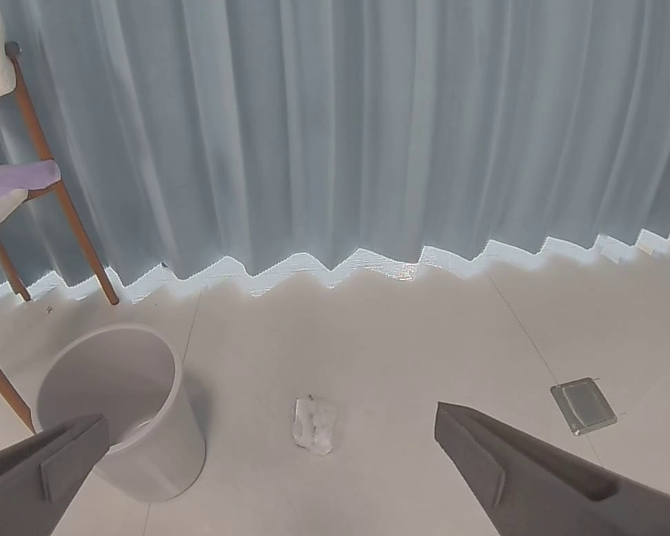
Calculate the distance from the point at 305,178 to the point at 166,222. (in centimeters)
36.4 centimeters
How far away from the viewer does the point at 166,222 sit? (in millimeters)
820 millimeters
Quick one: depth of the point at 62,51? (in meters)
0.546 meters
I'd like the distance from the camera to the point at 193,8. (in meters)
0.589 meters
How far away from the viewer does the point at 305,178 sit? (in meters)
0.854 meters
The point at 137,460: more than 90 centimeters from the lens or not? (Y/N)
N
